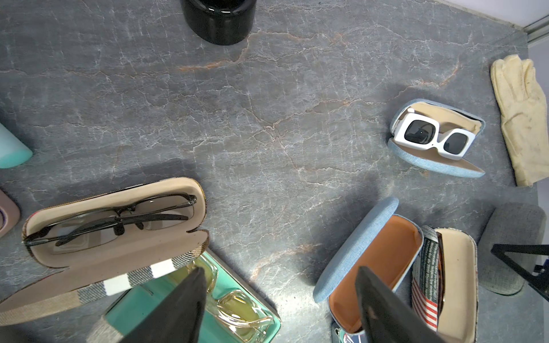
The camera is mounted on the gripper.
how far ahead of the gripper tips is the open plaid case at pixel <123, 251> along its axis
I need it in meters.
Approximately 0.078 m.
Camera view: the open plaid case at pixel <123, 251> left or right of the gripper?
For the open plaid case at pixel <123, 251>, it's left.
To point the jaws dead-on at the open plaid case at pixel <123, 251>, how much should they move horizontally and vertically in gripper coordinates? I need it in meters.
The alignment correction needed for the open plaid case at pixel <123, 251> in the gripper's frame is 0.156 m left and 0.071 m down.
